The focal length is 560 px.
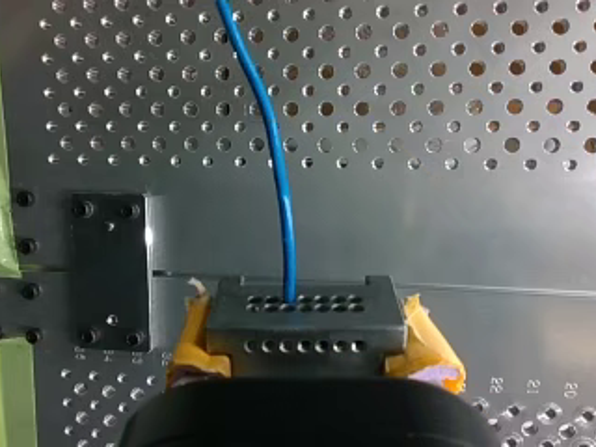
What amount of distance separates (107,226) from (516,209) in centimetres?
24.0

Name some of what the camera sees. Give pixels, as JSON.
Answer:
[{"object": "fork clip", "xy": [302, 317]}, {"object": "cable", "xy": [276, 157]}]

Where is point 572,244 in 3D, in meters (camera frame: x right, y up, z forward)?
(0.148, -0.012, 0.304)

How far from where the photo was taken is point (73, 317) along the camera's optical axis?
362mm

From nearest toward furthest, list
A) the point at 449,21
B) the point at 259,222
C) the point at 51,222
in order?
the point at 449,21, the point at 259,222, the point at 51,222

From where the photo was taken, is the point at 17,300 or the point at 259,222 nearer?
the point at 259,222

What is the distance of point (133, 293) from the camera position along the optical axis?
34.9cm

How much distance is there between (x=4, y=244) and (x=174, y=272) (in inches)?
4.48

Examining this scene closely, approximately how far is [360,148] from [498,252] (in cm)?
9.6

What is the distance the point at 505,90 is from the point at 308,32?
11.0 centimetres

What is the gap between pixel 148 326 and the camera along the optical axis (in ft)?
1.142

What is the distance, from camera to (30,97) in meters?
0.347

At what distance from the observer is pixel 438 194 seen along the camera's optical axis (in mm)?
313

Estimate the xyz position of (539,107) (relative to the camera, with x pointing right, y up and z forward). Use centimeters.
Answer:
(12.6, 6.1, 29.8)

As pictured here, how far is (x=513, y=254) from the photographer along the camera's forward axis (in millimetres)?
310

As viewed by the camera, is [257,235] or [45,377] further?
[45,377]

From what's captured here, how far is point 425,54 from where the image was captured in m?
0.304

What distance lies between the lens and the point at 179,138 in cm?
33.4
